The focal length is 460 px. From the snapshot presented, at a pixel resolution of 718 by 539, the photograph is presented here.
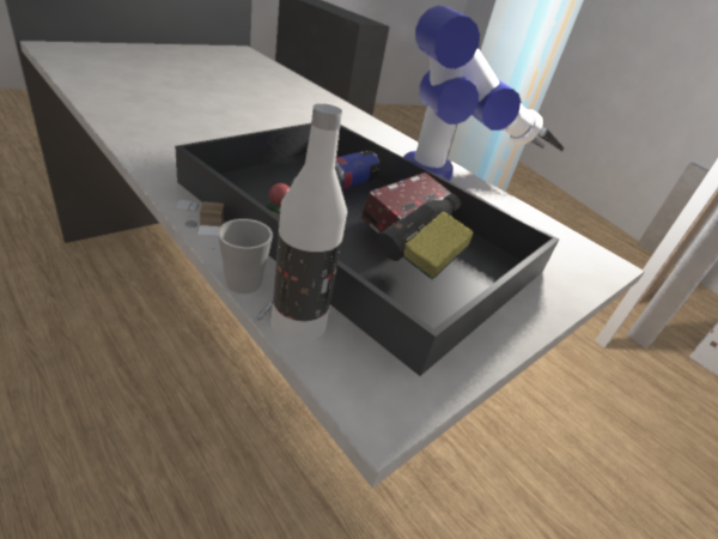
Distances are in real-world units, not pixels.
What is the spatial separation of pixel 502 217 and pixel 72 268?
156.9 cm

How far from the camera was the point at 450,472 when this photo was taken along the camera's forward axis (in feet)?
4.289

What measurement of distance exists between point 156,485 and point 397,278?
2.825ft

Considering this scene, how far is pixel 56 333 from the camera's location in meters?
1.456

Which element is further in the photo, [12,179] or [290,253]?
[12,179]

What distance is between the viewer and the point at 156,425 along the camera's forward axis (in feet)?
4.163

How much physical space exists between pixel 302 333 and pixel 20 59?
1441mm

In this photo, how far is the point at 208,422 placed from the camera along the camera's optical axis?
1.304m

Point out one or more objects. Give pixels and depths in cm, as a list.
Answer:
- bottle (414,225): 73.2 cm
- sponge (437,244): 69.0 cm
- cube (212,215): 75.9 cm
- cup (244,259): 61.8 cm

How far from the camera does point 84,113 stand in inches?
41.52

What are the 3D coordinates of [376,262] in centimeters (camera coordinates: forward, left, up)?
(78.0, -3.0, 1.2)

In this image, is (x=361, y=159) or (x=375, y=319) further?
(x=361, y=159)

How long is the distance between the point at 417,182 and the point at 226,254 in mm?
429

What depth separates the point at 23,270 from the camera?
64.95 inches

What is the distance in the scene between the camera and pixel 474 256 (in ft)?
2.794

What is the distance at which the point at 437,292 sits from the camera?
2.439 feet

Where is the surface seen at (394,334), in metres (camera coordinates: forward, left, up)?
(0.604, -0.047, -0.086)

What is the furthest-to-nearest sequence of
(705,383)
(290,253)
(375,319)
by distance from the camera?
1. (705,383)
2. (375,319)
3. (290,253)
